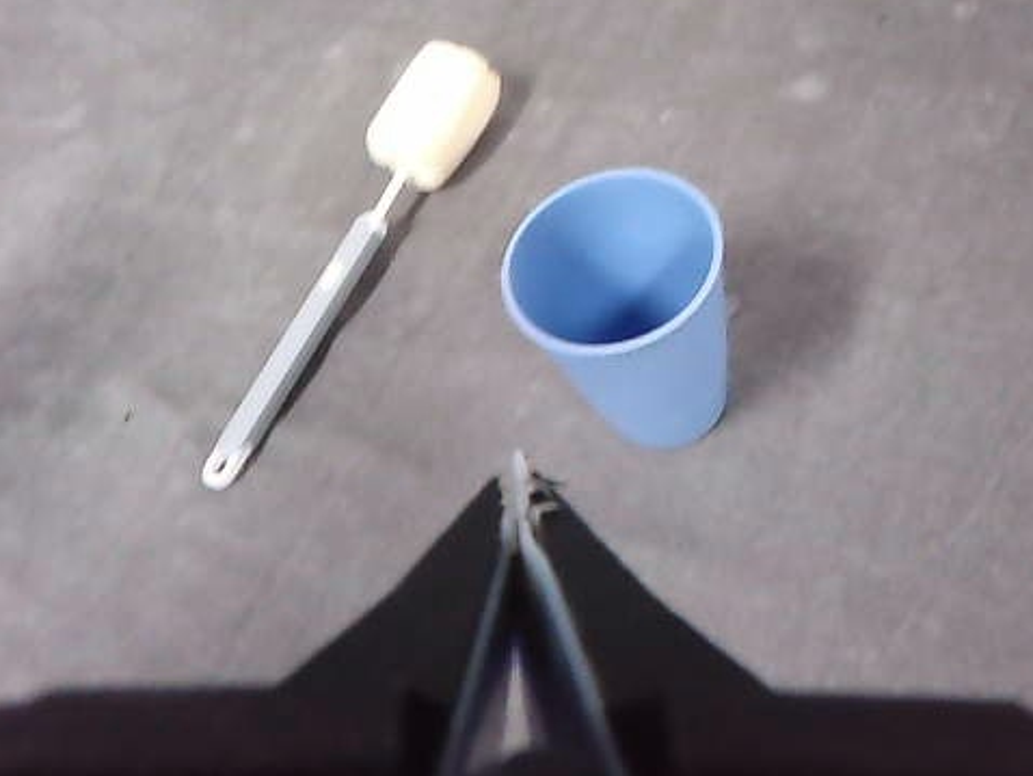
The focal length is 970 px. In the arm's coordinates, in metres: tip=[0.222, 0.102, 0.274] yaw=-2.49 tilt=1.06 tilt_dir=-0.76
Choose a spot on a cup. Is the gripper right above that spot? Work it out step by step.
Cup: pixel (625, 301)
Where the gripper would land: below the image
Error right in the image ~ -0.010 m
Error up in the image ~ 0.208 m
Image right, in the arm's axes = (cos(yaw), sin(yaw)) = (cos(-2.49), sin(-2.49)) = (-0.795, -0.606)
Image up, in the arm's axes = (-sin(yaw), cos(yaw)) = (0.606, -0.795)
Move = error right * image right + error up * image up = -0.010 * (-0.795, -0.606) + 0.208 * (0.606, -0.795) = (0.134, -0.159) m
New position = tip + move = (0.222, 0.102) + (0.134, -0.159) = (0.356, -0.057) m
Distance to move = sqrt(0.134**2 + (-0.159)**2) = 0.208 m
Lined up (within 0.02 m)? 0.208 >= 0.02, so no
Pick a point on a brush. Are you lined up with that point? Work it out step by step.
Brush: pixel (340, 264)
Where the gripper would land: below the image
Error right in the image ~ -0.165 m
Error up in the image ~ 0.283 m
Image right, in the arm's axes = (cos(yaw), sin(yaw)) = (cos(-2.49), sin(-2.49)) = (-0.795, -0.606)
Image up, in the arm's axes = (-sin(yaw), cos(yaw)) = (0.606, -0.795)
Move = error right * image right + error up * image up = -0.165 * (-0.795, -0.606) + 0.283 * (0.606, -0.795) = (0.303, -0.125) m
New position = tip + move = (0.222, 0.102) + (0.303, -0.125) = (0.525, -0.023) m
Distance to move = sqrt(0.303**2 + (-0.125)**2) = 0.328 m
Lined up (within 0.02 m)? 0.328 >= 0.02, so no
